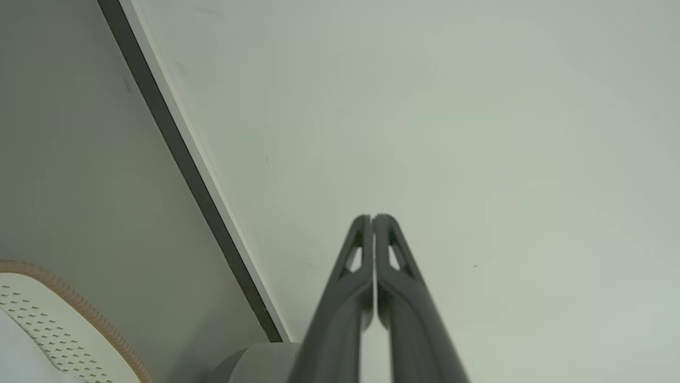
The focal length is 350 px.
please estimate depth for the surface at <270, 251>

846 millimeters

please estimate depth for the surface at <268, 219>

798 millimeters

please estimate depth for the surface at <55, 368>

436 millimeters

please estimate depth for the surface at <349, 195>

733 millimeters

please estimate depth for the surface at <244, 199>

782 millimeters

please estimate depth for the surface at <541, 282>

766 millimeters

